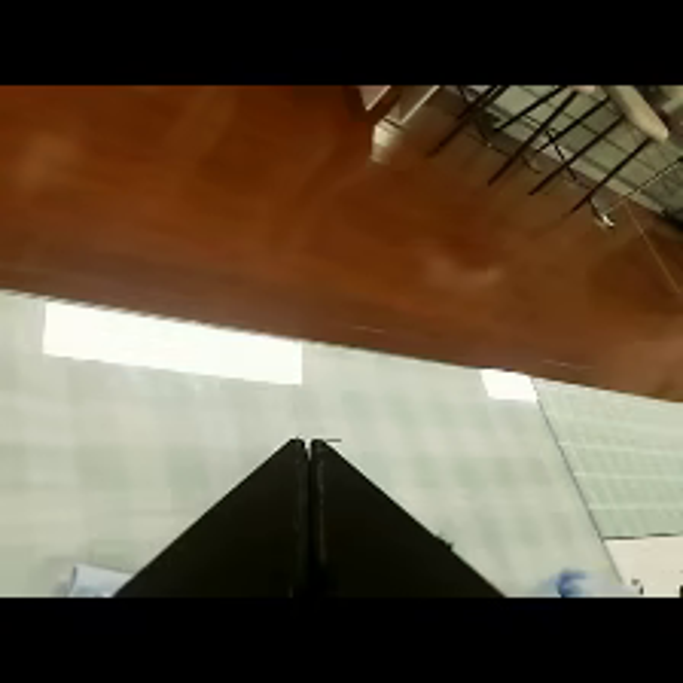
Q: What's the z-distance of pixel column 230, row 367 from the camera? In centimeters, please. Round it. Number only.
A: 73
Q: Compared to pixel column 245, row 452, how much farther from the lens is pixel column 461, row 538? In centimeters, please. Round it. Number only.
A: 13
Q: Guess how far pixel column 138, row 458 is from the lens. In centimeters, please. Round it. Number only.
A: 61
